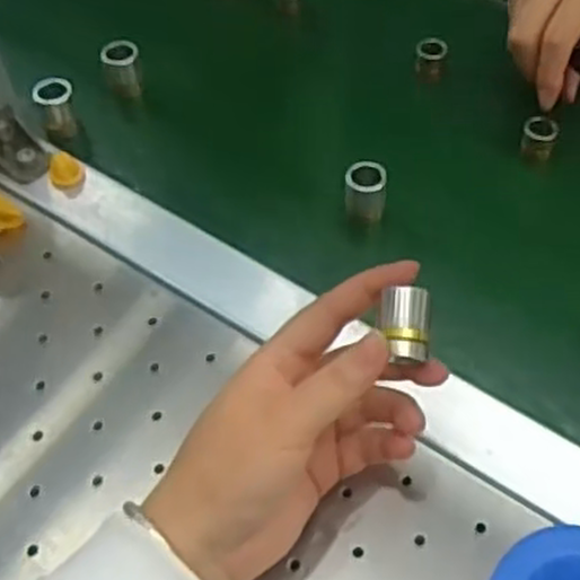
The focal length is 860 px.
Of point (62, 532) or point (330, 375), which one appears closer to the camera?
point (330, 375)

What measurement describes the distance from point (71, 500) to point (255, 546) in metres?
0.10

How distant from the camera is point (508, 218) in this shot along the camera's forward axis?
54.3 centimetres

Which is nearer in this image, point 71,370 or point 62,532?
point 62,532

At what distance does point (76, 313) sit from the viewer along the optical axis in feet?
1.52

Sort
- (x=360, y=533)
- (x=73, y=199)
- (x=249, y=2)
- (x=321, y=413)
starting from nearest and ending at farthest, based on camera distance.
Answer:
(x=321, y=413) → (x=360, y=533) → (x=73, y=199) → (x=249, y=2)

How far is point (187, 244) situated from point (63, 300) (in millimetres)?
71

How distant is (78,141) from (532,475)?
13.38 inches

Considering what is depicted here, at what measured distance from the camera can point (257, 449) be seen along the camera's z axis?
33.7 cm

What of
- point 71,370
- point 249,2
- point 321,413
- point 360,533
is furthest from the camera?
point 249,2

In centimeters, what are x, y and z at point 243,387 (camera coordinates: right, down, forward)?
(-1.8, 3.9, 35.3)

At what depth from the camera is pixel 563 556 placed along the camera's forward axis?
1.114ft

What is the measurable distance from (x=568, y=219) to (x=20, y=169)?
335 mm

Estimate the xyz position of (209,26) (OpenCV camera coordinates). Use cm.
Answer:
(-6.0, -19.7, 64.5)

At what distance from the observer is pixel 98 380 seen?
440 mm

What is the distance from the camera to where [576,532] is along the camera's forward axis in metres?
0.35

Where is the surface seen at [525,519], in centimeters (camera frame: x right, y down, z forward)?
(10.6, 10.3, 38.2)

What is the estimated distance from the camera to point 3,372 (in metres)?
0.45

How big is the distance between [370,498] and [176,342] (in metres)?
0.13

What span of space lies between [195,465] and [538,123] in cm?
30.1

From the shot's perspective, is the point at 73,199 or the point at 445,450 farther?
the point at 73,199

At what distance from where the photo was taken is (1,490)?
0.41 meters

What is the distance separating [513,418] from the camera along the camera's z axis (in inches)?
16.18
